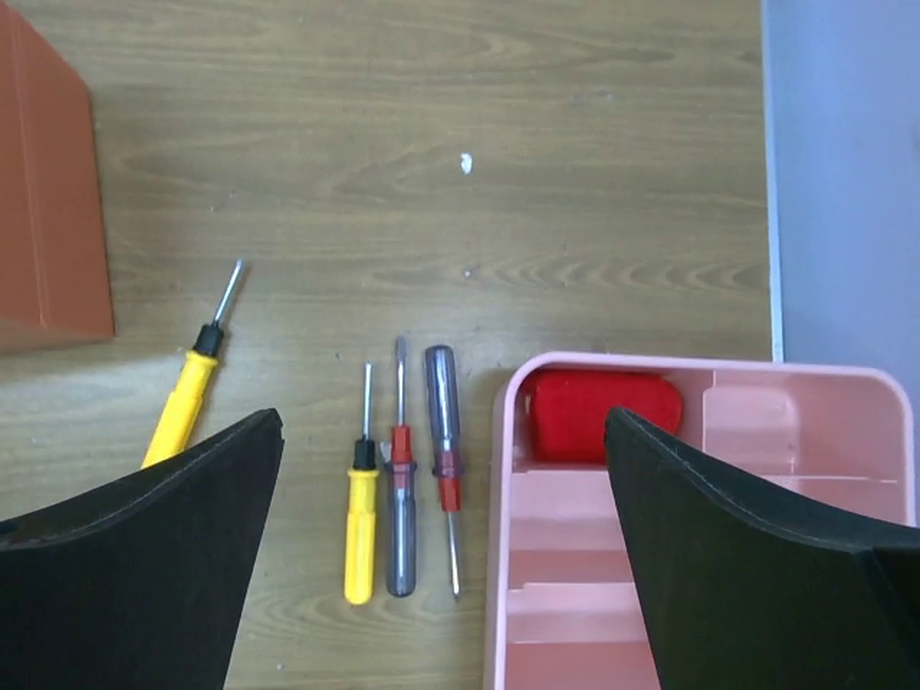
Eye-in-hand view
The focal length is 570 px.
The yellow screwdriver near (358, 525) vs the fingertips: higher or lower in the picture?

lower

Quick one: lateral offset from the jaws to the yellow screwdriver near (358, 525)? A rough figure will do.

left 6 centimetres

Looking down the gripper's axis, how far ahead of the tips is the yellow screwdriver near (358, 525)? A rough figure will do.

6 centimetres

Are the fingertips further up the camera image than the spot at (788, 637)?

yes

